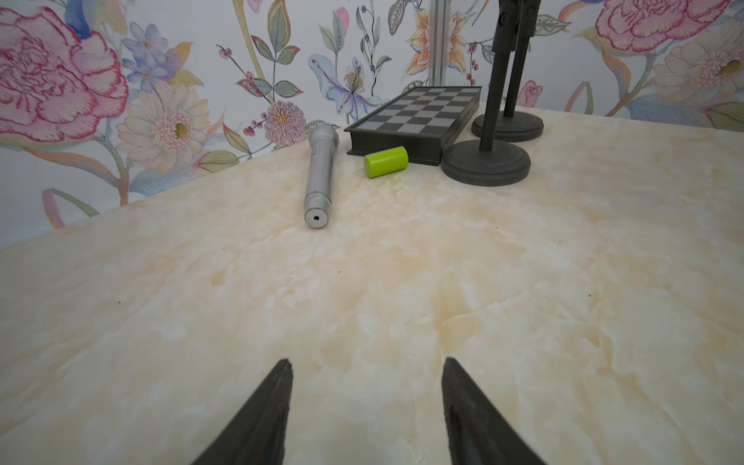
(1) If I want the fingers aimed exactly at the silver microphone near [324, 136], how do I shift them without going forward? Round it.
Solution: 7 cm left and 2 cm up in the tool frame.
(2) Robot, is the green cylinder near [386, 162] under 70 cm from your finger tips? (yes/no)
Solution: yes
(3) how much further forward from fingertips to the silver microphone near [324, 136]
Round it.
Solution: Estimated 36 cm.
